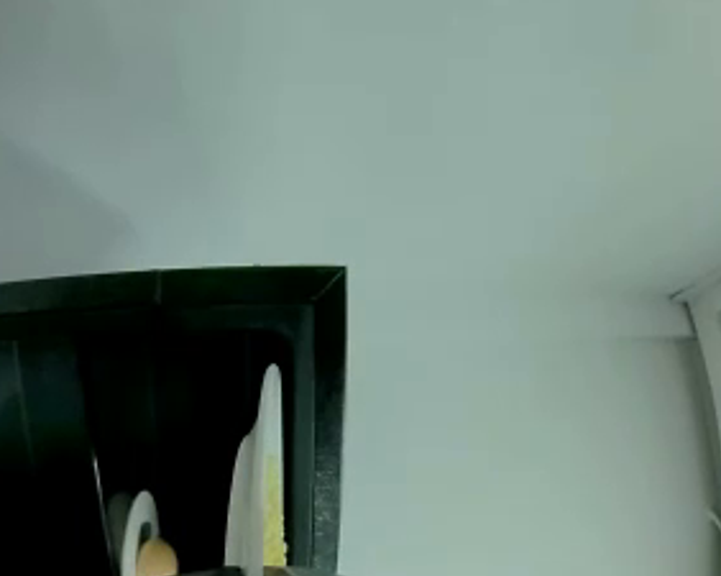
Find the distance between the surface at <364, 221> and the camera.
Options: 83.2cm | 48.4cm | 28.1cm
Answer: 83.2cm
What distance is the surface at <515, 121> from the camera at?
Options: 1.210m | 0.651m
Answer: 0.651m
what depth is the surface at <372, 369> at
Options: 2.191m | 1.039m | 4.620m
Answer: 1.039m
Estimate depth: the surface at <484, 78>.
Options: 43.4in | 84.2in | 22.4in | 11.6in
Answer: 22.4in
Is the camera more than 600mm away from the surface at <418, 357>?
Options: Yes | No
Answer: Yes
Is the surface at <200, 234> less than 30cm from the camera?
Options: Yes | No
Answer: No
